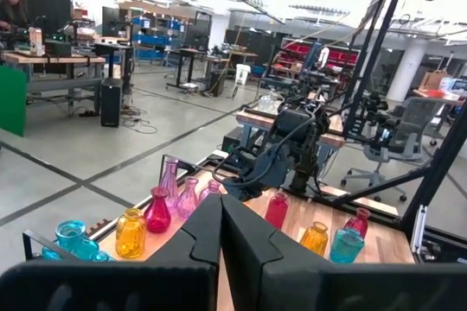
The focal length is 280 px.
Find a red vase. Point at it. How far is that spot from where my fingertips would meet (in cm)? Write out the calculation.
Where the fingertips would meet: at (223, 206), depth ≈ 11.0 cm
Red vase: at (157, 215), depth ≈ 65.0 cm
Forward = object depth - fingertip depth = 65.0 - 11.0 = 54.0 cm
Right of the fingertips ≈ -10.1 cm
Down from the fingertips ≈ 11.5 cm
Distance = √(forward² + right² + down²) = √(54.0² + (-10.1)² + 11.5²) = 56.1 cm
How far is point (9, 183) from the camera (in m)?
2.283
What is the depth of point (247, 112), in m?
2.180
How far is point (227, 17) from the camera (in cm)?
508.5
